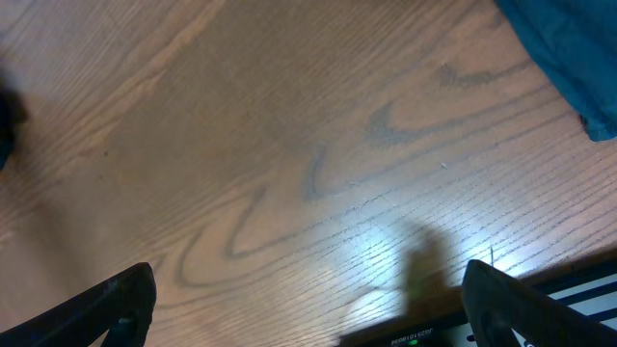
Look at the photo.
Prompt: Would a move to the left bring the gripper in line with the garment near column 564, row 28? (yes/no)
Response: No

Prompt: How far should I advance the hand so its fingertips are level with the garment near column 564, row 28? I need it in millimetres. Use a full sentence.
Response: The garment near column 564, row 28 lies ahead of the gripper tips, along the gripper axis, by 179 mm.

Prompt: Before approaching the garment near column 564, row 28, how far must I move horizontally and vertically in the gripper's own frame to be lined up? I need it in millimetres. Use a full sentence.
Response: To line the gripper up with the garment near column 564, row 28 in its own frame, it should move 187 mm to the right and 73 mm up.

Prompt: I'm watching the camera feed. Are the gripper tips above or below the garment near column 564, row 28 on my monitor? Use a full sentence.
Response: The gripper tips appear below the garment near column 564, row 28 in the shot.

